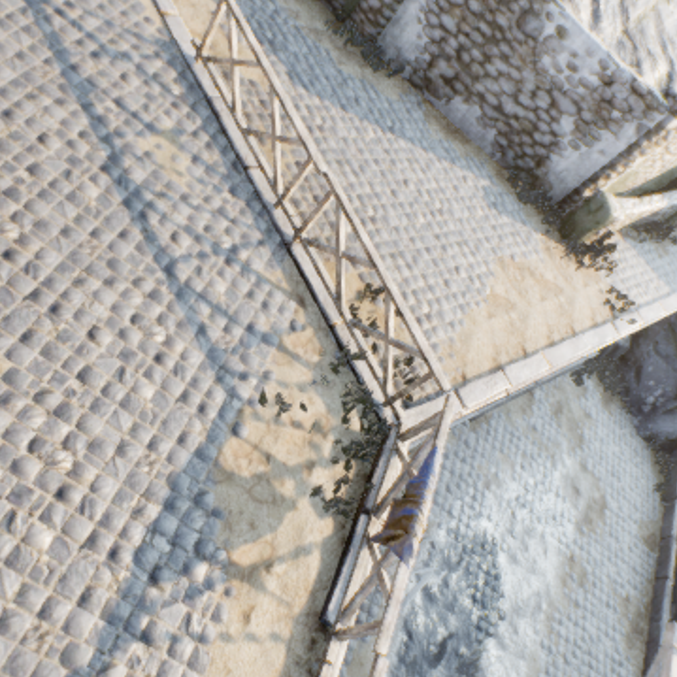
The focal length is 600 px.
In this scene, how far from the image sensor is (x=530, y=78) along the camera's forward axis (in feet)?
44.1

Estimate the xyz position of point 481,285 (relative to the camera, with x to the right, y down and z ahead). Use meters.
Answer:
(2.69, -0.93, 11.89)

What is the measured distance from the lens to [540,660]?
1243 cm

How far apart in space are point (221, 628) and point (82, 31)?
856 centimetres

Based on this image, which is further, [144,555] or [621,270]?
[621,270]

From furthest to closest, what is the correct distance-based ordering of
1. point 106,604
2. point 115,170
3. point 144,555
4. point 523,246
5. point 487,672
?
point 523,246 → point 487,672 → point 115,170 → point 144,555 → point 106,604

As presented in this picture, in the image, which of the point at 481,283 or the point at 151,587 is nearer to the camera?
the point at 151,587

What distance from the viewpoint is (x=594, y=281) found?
48.2ft

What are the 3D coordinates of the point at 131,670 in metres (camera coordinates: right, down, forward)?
(-1.97, 3.15, 5.28)

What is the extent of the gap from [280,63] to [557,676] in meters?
13.6

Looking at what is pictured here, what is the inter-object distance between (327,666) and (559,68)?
480 inches

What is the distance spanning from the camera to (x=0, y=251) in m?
6.70

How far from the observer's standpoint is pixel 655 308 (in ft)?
51.0

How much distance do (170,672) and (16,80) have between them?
753 cm

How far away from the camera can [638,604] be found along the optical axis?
1514cm

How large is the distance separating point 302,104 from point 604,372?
13130mm

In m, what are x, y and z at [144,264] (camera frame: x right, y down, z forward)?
(-2.51, -0.90, 7.72)

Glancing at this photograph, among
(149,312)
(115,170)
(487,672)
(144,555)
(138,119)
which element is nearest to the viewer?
(144,555)

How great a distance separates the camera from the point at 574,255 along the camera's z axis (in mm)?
14609

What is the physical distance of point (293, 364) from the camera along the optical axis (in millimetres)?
8278

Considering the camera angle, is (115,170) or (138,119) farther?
(138,119)

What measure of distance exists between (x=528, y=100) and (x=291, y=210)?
7.07m

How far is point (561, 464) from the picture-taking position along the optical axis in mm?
16152
